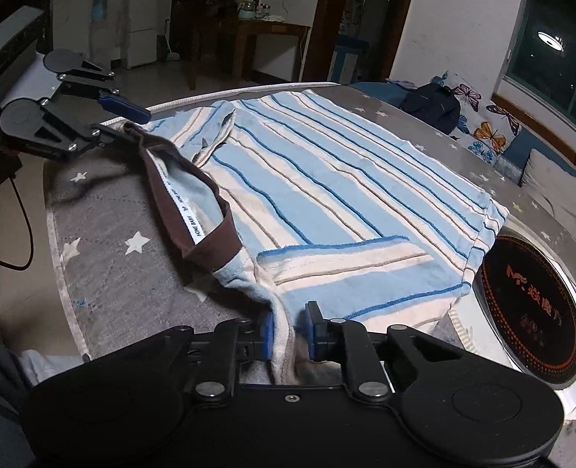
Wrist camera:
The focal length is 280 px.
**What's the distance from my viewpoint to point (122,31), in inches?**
It's 108.7 in away.

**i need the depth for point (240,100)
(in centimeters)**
About 41.5 cm from the camera.

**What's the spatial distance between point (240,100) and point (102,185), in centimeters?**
My estimate is 27.0 cm.

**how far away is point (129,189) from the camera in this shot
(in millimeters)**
Point (129,189) sits about 236 mm away.

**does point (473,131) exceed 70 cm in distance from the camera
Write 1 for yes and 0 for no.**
1

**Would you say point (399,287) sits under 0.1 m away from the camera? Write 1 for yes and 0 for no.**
0

